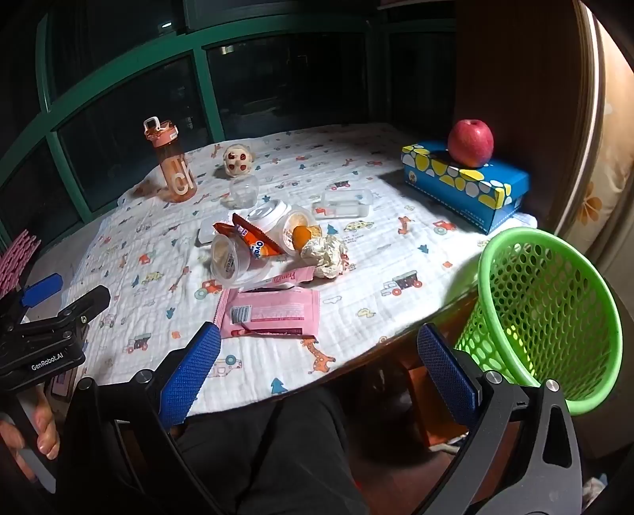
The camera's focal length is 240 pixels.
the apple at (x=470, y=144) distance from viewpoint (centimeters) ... 30.3
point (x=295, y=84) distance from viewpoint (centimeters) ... 69.4
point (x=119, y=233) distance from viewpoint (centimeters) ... 49.9
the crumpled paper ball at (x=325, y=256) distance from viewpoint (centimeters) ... 28.7
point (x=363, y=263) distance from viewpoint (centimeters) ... 32.9
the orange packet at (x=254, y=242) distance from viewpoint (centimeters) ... 31.1
